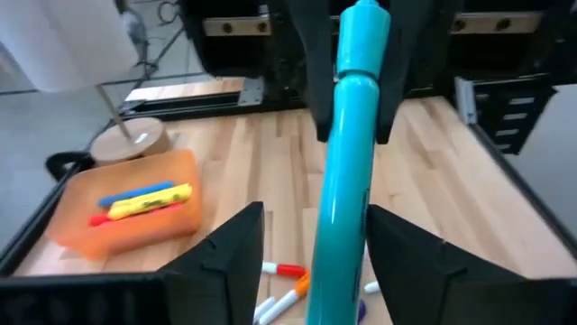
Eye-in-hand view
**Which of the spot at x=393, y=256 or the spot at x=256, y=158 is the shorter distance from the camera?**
the spot at x=393, y=256

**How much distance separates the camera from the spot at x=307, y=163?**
50.6 centimeters

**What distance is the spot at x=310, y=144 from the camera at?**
54.4 centimeters

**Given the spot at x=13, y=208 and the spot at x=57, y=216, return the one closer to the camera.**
the spot at x=57, y=216

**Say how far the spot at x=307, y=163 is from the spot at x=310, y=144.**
5.2 centimeters

